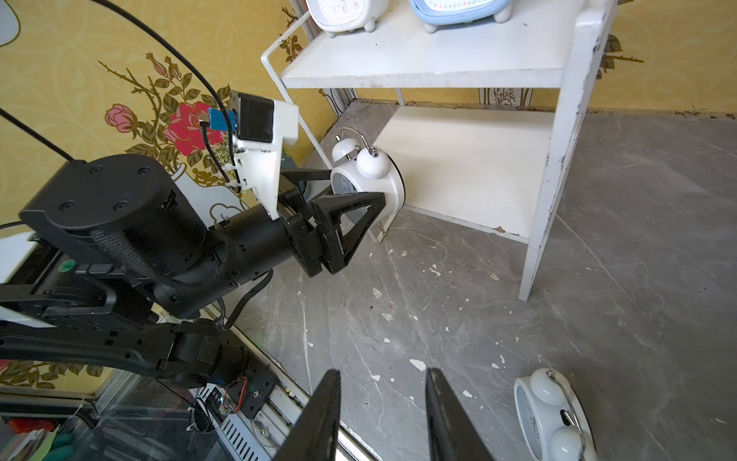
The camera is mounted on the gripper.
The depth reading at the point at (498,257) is 44.7 cm.
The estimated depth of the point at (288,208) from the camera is 24.2 cm.
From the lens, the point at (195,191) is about 69.1 cm away.
